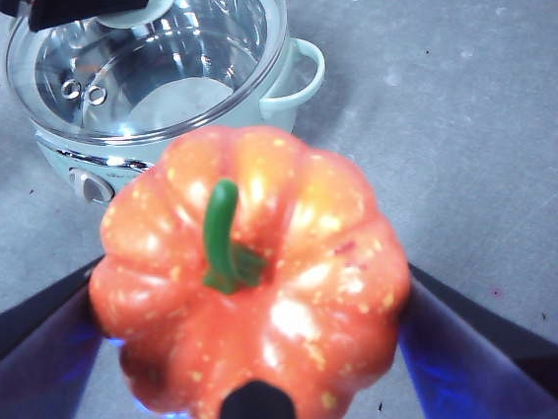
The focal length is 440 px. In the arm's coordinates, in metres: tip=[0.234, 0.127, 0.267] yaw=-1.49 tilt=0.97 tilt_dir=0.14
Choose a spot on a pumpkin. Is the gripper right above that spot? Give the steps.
Pumpkin: at (253, 281)
Where the gripper would land: (250, 266)
Offset right in the image ≈ 0.003 m
Offset up in the image ≈ -0.019 m
Image right, in the arm's axes = (cos(yaw), sin(yaw)) = (cos(-1.49), sin(-1.49)) = (0.081, -0.997)
Image up, in the arm's axes = (-sin(yaw), cos(yaw)) = (0.997, 0.081)
Move = offset right × image right + offset up × image up = 0.003 × (0.081, -0.997) + (-0.019) × (0.997, 0.081) = (-0.019, -0.005) m
Target = tip + move = (0.234, 0.127) + (-0.019, -0.005) = (0.215, 0.122) m
Distance to move = √((-0.019)² + (-0.005)²) = 0.01965 m
Lined up (within 0.02 m)? 0.01965 < 0.02, so yes
